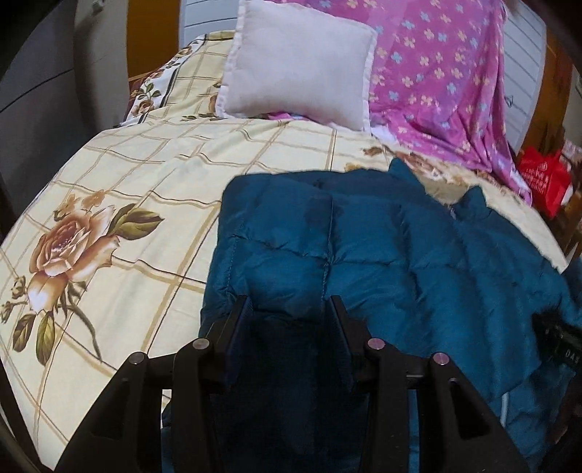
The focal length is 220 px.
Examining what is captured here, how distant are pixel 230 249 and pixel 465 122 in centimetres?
96.2

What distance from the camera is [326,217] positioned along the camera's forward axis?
0.539 ft

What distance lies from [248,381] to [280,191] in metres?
0.13

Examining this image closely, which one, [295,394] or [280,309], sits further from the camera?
[280,309]

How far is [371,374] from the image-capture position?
6.1 centimetres

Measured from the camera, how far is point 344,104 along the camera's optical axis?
0.49 m

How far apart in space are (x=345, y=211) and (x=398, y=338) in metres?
0.10

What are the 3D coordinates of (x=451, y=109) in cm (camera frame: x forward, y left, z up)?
(53.6, -57.5, 48.2)

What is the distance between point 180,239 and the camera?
19.9 cm

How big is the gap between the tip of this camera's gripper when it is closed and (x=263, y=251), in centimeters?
3.5

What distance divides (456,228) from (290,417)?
20.9 centimetres

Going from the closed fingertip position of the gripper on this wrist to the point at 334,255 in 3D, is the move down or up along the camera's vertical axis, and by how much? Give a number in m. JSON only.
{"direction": "up", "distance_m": 0.027}

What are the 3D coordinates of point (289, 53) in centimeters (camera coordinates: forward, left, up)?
(39.5, 0.3, 46.2)

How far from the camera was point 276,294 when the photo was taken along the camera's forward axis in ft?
0.40

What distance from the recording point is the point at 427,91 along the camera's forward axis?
0.55 meters

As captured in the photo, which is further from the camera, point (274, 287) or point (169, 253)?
point (169, 253)

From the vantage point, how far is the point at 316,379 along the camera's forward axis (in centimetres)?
9.6

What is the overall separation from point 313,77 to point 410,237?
19.15 inches

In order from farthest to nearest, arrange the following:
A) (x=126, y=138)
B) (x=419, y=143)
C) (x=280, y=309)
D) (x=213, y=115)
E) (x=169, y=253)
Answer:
(x=419, y=143), (x=213, y=115), (x=126, y=138), (x=169, y=253), (x=280, y=309)

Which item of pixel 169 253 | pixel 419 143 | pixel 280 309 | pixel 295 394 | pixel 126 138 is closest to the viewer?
pixel 295 394

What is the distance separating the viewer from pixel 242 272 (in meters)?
0.13

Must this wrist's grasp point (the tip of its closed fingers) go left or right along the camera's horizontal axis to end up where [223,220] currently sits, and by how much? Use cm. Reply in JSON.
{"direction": "left", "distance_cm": 4.8}

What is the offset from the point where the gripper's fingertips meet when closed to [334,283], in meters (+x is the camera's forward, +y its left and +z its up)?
(0.002, -0.026, 0.011)

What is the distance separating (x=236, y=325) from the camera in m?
0.09

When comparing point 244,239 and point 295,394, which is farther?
point 244,239

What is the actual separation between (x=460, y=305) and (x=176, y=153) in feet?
1.34

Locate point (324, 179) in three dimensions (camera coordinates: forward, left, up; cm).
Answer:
(23.0, -3.5, 6.9)
